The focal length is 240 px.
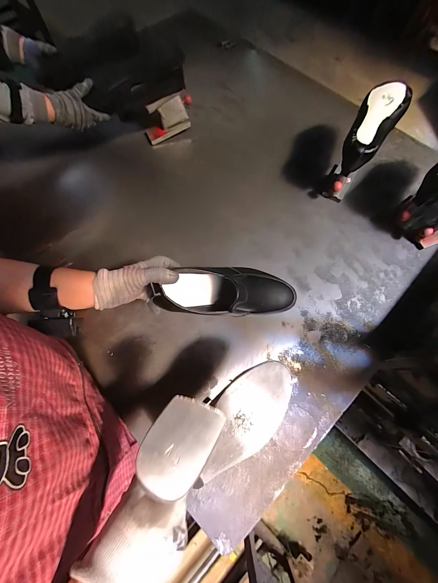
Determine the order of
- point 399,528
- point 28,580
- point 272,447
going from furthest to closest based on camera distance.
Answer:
point 399,528 → point 272,447 → point 28,580

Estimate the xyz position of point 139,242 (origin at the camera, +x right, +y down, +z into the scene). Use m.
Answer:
(-0.223, -0.136, 0.678)

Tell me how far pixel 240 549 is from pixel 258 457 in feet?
2.92

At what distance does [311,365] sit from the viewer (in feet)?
1.84

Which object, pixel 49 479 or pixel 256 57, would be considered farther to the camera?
pixel 256 57

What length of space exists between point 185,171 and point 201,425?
784 millimetres

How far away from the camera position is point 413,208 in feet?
2.01

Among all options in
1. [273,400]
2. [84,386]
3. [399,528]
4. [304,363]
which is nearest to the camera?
[273,400]

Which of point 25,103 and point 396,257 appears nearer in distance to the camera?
point 25,103

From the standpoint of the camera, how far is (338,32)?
75.85 inches

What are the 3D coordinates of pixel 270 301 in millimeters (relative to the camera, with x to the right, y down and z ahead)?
(102, 21, 475)

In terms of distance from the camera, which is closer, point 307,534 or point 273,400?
point 273,400

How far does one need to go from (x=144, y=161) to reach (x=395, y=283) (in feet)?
2.80

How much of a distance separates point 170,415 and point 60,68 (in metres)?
0.98

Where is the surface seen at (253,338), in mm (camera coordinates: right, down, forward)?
(81, 111, 569)

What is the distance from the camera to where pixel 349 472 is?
3.593ft

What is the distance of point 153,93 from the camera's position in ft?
2.21

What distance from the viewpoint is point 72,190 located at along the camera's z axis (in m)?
0.86

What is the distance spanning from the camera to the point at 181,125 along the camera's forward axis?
0.75 m

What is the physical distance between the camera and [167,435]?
0.25m

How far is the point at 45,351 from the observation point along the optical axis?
0.30 metres

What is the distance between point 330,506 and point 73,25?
234.3 centimetres

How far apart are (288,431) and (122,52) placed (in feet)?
3.40
